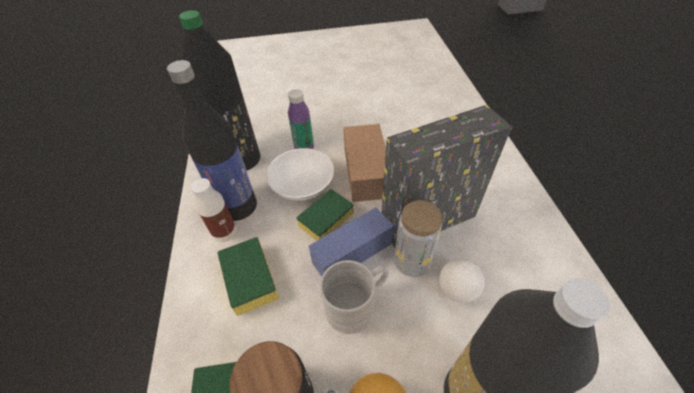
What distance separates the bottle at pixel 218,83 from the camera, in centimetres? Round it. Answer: 61
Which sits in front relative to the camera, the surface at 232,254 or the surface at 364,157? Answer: surface at 232,254
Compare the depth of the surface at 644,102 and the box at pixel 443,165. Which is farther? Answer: surface at 644,102
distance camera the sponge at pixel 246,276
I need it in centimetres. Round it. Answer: 57
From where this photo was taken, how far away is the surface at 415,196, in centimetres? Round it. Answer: 54
